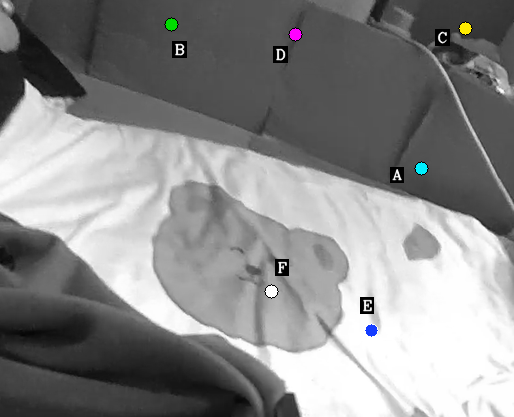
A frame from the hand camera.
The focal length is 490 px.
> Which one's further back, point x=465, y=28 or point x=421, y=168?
point x=465, y=28
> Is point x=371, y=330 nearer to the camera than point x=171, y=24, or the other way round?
point x=371, y=330
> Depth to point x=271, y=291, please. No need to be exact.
about 49 cm
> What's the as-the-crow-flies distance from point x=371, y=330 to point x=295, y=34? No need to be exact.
about 40 cm
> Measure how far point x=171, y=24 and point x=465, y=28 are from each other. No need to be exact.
about 52 cm
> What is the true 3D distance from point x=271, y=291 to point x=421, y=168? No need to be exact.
about 32 cm
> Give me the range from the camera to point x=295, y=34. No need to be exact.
about 63 cm
